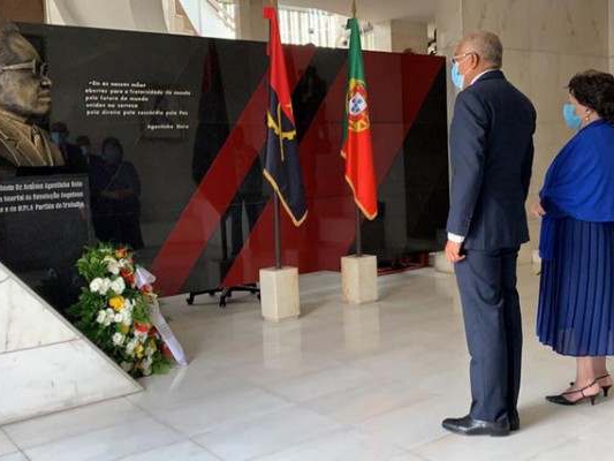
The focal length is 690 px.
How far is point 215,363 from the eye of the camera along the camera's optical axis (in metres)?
4.18

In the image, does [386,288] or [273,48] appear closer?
[273,48]

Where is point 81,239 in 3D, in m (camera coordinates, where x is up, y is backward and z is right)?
(-0.05, -3.79, -1.25)

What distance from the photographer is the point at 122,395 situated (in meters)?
3.59

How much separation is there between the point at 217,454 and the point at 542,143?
6.18 metres

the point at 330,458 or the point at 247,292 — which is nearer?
the point at 330,458

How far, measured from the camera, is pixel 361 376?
3.80m

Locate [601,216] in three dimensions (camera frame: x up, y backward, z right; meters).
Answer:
(0.06, -2.99, 1.27)

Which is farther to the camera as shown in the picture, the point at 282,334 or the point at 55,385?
the point at 282,334

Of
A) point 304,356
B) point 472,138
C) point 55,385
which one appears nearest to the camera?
point 472,138

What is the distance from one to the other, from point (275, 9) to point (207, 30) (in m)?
7.31

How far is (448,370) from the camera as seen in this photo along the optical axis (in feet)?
12.6

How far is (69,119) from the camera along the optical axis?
5005 mm

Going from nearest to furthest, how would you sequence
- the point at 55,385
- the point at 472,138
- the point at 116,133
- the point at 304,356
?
the point at 472,138 → the point at 55,385 → the point at 304,356 → the point at 116,133

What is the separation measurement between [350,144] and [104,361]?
9.84 feet

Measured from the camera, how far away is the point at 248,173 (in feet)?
19.7

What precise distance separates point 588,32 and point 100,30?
591cm

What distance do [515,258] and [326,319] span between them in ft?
8.48

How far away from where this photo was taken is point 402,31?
13.9 meters

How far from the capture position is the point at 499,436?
9.33 ft

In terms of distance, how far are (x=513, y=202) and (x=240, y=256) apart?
11.8 feet

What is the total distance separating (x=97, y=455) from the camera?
2.85 metres

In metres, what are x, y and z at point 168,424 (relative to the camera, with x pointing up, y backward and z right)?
(-0.90, -3.18, -0.64)
